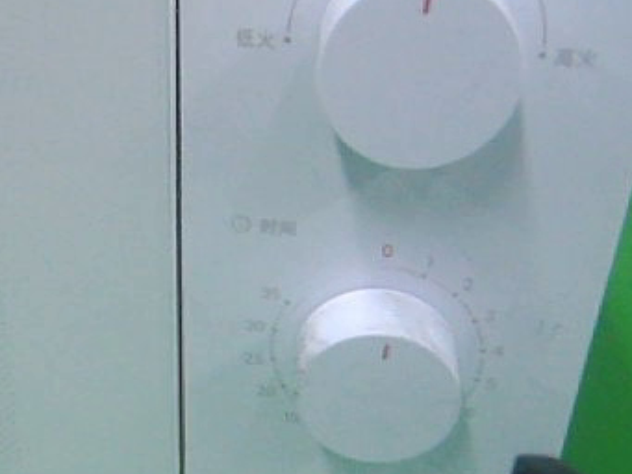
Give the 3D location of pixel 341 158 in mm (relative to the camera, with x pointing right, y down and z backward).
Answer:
(5, -16, -192)

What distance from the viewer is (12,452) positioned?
0.237 metres

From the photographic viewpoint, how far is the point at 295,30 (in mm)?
179

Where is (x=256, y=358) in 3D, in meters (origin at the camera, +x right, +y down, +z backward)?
(-0.014, 0.029, -0.218)

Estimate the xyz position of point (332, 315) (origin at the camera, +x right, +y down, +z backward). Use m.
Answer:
(0.004, 0.017, -0.204)

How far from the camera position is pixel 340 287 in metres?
0.208

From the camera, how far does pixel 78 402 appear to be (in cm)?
22.8

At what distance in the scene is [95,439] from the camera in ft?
0.767

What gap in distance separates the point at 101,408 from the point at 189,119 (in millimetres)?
83

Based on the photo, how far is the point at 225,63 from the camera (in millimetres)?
183

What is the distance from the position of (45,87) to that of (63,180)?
21mm

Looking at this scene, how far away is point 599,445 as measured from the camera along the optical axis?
0.353 meters

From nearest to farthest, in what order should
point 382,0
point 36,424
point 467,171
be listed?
point 382,0 < point 467,171 < point 36,424

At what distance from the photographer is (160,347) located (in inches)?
8.60

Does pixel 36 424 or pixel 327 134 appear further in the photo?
pixel 36 424

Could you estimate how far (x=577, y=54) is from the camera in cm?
18.0

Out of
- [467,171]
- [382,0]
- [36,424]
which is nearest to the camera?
[382,0]

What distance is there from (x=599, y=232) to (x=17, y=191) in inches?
4.90

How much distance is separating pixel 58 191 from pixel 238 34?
0.054m

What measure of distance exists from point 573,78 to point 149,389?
0.120 m

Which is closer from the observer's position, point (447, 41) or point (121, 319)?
point (447, 41)

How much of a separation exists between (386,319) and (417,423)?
0.025 metres

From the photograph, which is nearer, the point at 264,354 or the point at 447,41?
the point at 447,41
